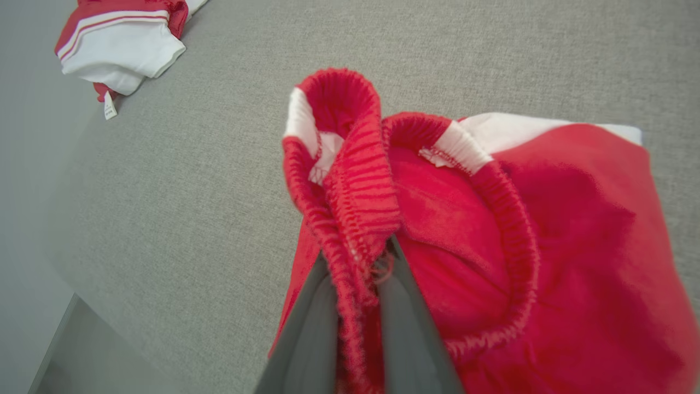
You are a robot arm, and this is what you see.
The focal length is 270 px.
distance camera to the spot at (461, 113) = 17.2cm
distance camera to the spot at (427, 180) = 12.5cm
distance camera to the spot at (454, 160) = 12.3cm
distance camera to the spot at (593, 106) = 14.7cm
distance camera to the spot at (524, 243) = 11.6cm
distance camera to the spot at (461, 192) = 12.6cm
